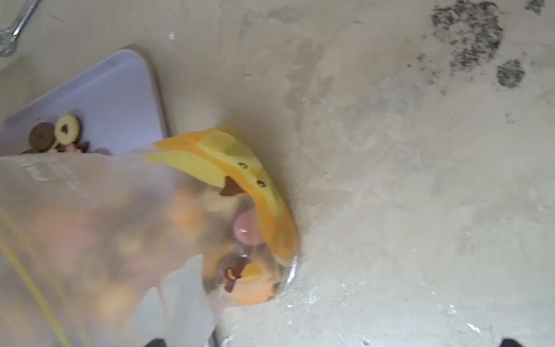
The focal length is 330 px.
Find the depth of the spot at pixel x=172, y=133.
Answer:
From the viewpoint of this photo, the spot at pixel x=172, y=133 is 345 mm away.
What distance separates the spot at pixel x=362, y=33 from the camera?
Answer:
From the viewpoint of this photo, the spot at pixel x=362, y=33 is 263 mm away.
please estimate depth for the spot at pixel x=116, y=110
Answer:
The range from the camera to the spot at pixel x=116, y=110 is 373 mm.
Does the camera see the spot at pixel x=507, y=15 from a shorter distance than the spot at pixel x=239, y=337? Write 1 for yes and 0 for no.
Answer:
1
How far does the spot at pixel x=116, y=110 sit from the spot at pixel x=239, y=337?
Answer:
The distance of the spot at pixel x=239, y=337 from the spot at pixel x=116, y=110 is about 247 mm.
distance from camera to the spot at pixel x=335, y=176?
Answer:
In camera coordinates, the spot at pixel x=335, y=176 has a depth of 269 mm.
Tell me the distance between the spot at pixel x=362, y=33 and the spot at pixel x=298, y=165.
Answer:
Going straight from the spot at pixel x=362, y=33 to the spot at pixel x=298, y=165 covers 115 mm.
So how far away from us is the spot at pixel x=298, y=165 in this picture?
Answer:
The spot at pixel x=298, y=165 has a depth from the camera of 284 mm.
